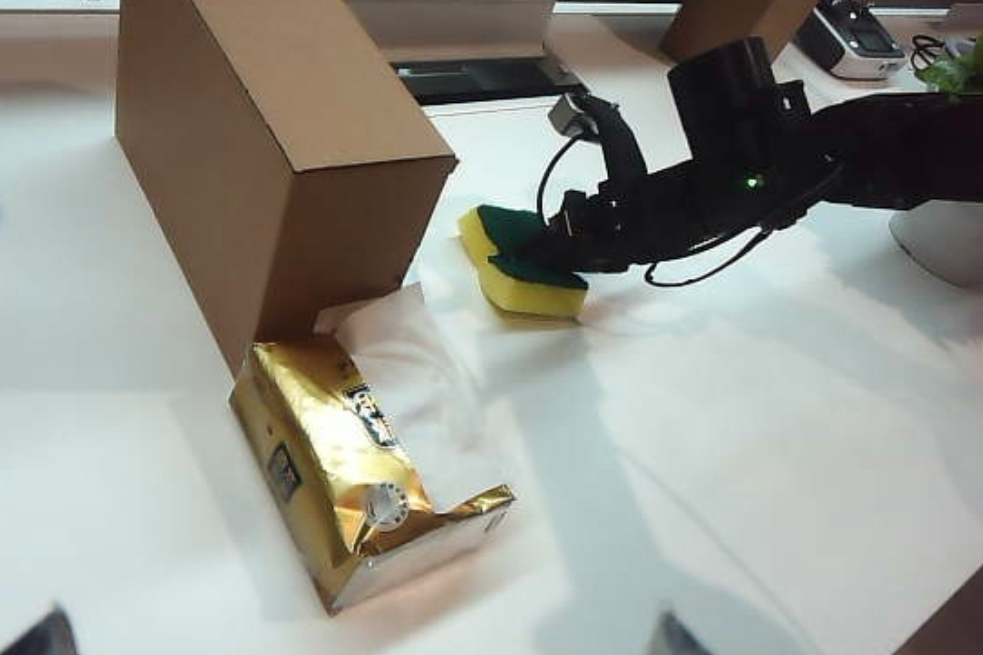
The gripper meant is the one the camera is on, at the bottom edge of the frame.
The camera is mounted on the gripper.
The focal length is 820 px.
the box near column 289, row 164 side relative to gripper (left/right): left
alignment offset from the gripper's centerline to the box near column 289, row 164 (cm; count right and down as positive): -6.1, 4.1
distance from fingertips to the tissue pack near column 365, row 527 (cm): 30.6
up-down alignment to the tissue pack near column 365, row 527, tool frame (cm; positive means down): 20.1
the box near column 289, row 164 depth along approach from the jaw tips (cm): 28.9
